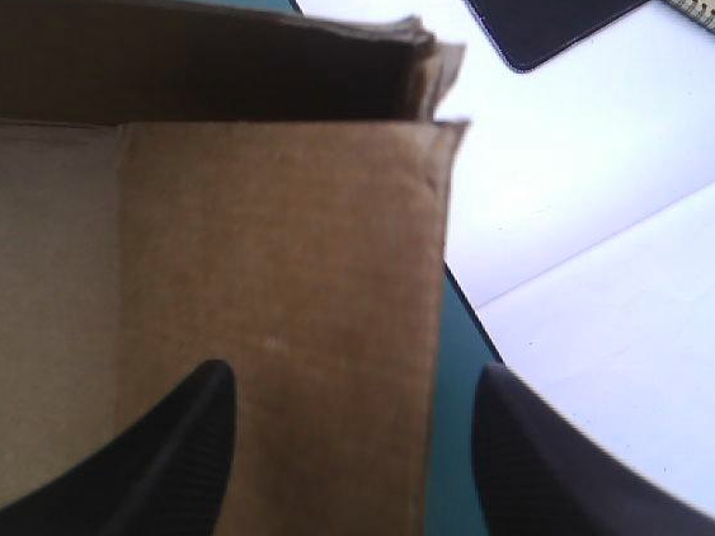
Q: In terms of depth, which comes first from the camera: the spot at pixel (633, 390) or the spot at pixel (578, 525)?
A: spot at pixel (578, 525)
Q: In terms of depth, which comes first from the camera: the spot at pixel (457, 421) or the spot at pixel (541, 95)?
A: spot at pixel (457, 421)
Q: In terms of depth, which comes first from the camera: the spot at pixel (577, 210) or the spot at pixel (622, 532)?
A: spot at pixel (622, 532)
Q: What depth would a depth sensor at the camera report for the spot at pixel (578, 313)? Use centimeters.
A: 28.2
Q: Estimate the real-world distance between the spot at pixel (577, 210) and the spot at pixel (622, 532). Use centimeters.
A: 24.8
